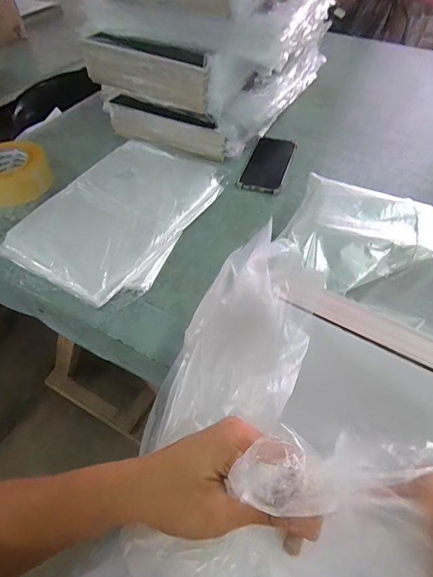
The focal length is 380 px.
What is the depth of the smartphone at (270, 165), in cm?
73.6
